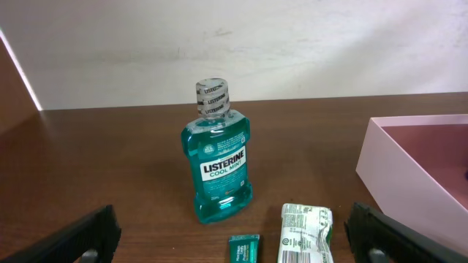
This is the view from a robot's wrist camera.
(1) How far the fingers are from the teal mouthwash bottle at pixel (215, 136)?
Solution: 146 mm
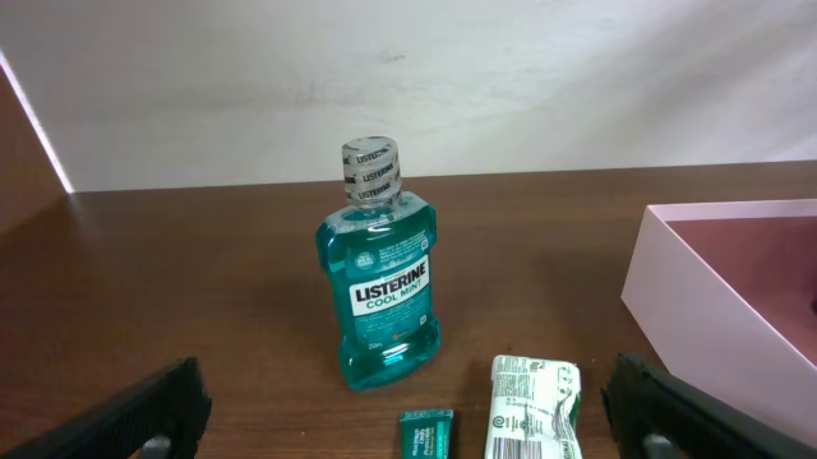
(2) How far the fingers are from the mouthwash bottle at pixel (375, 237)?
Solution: 146 mm
